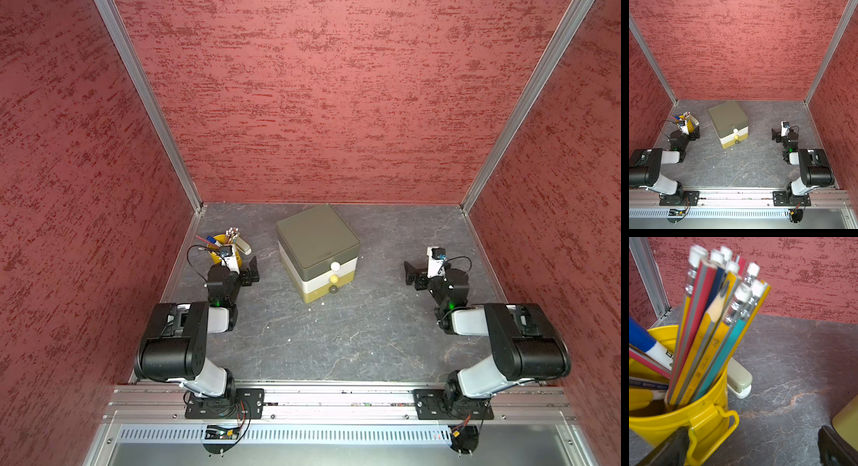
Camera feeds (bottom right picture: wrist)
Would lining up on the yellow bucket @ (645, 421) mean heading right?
Nope
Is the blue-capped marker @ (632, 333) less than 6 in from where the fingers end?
Yep
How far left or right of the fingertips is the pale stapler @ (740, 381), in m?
0.02 m to the left to line up with the pale stapler @ (740, 381).
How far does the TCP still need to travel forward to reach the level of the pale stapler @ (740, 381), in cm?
Approximately 10 cm.
